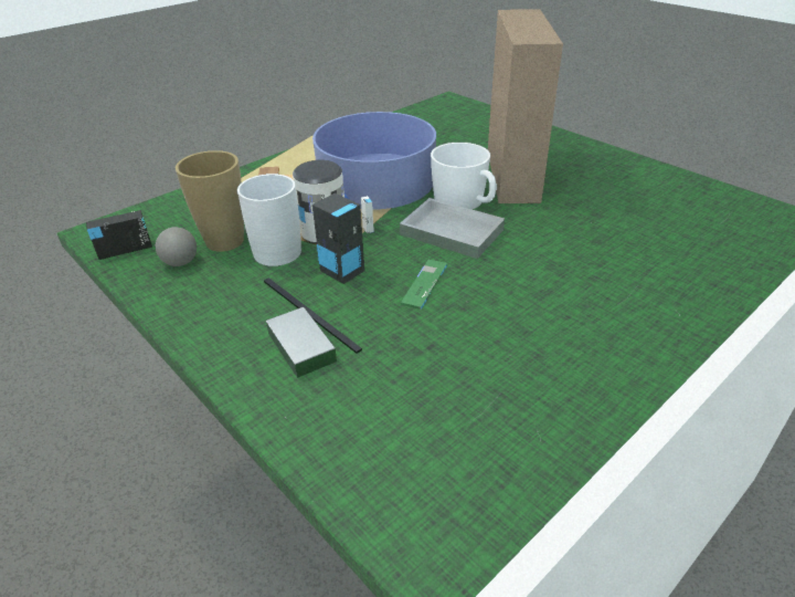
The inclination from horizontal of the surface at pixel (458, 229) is 0°.
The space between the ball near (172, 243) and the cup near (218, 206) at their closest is 0.015 m.
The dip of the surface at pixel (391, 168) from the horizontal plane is 89°.
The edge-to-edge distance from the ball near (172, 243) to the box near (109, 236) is 0.044 m.
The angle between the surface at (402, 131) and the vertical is 2°.
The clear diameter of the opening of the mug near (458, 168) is 0.090 m.
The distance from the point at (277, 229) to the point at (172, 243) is 0.152 m.
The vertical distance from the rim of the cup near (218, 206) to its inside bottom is 0.129 m.
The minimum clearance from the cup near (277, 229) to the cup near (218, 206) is 0.011 m.
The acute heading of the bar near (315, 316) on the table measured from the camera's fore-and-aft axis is 42°.
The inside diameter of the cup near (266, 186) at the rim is 0.075 m.
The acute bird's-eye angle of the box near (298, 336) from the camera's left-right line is 59°.
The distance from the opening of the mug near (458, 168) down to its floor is 0.078 m.
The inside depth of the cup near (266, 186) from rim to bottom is 0.109 m.
